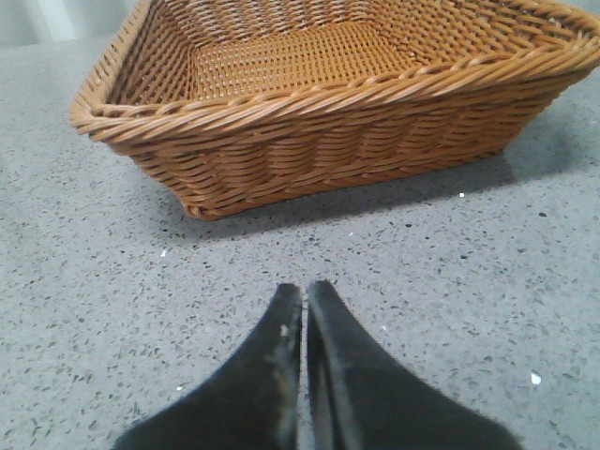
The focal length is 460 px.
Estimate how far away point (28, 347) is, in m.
0.18
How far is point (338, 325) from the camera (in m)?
0.09
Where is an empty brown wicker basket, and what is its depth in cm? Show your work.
Position in the image: (329, 141)
Opposite edges: (70, 110), (542, 110)
Size in the image = 542 - 70 = 472 px
True size ≈ 20.7 cm
Distance = focal length × true size / size in the image = 460 × 20.7 / 472 = 20.2 cm
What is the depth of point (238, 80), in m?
0.36
